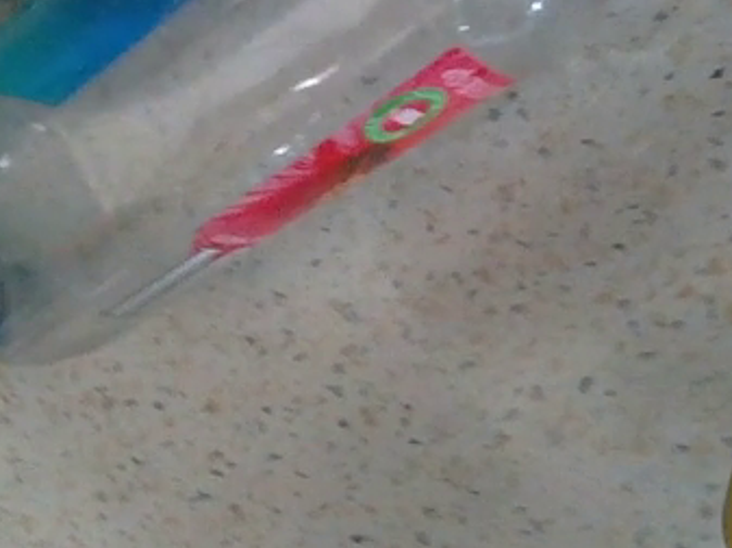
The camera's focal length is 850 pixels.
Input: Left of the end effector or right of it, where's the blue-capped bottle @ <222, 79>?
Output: left
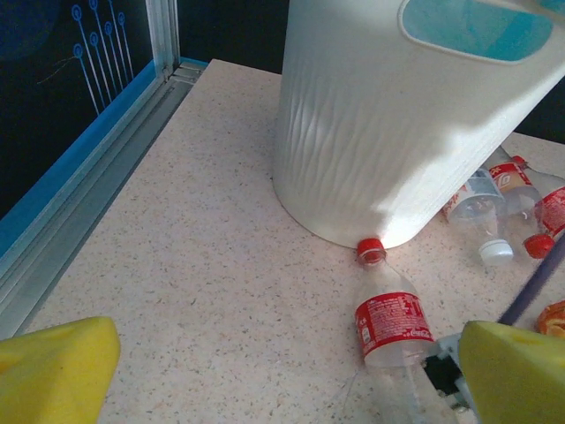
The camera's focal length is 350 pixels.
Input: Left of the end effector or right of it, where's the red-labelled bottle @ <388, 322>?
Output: right
